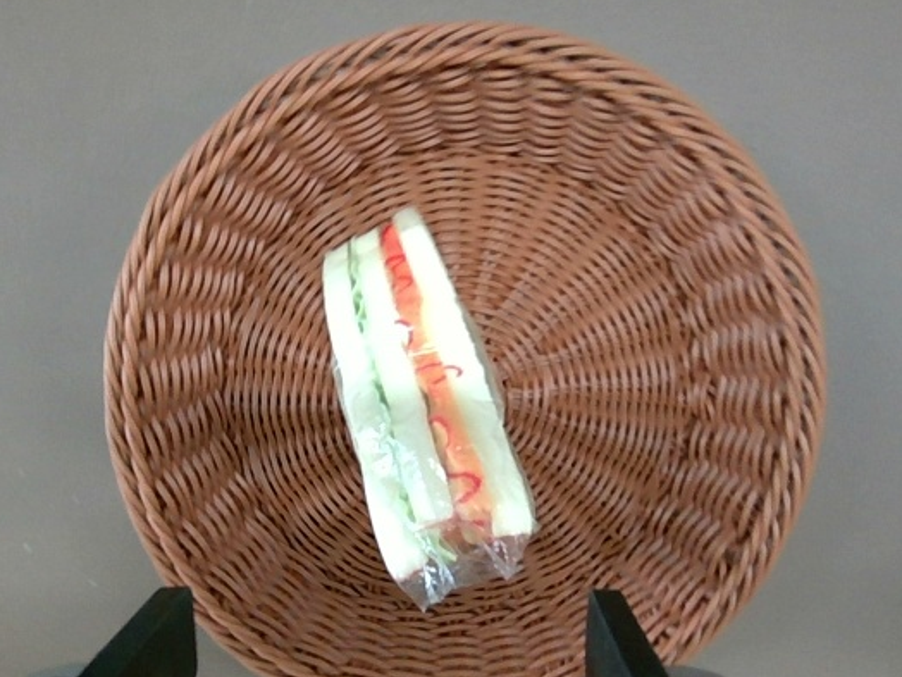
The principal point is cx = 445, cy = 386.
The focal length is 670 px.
Q: what's the x/y/z offset of the sandwich from the fingertips in inches? camera axes: x right, y down, z forward
A: (0.2, -1.6, 2.3)
